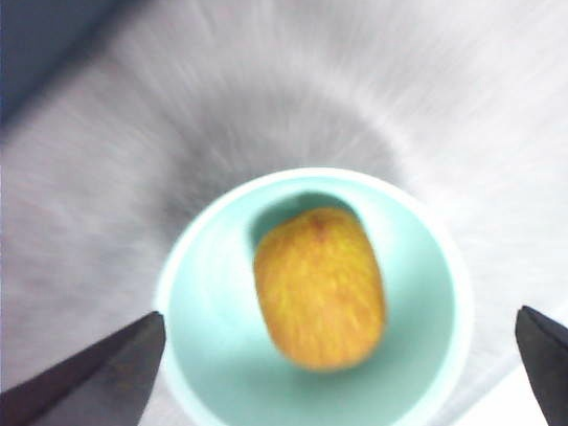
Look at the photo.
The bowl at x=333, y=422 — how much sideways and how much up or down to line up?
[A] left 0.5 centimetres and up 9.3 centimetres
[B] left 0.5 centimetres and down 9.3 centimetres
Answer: [B]
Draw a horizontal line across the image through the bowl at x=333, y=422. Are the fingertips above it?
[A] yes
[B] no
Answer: [A]
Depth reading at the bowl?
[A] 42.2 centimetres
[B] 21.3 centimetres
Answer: [B]
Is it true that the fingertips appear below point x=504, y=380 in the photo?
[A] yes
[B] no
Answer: [B]
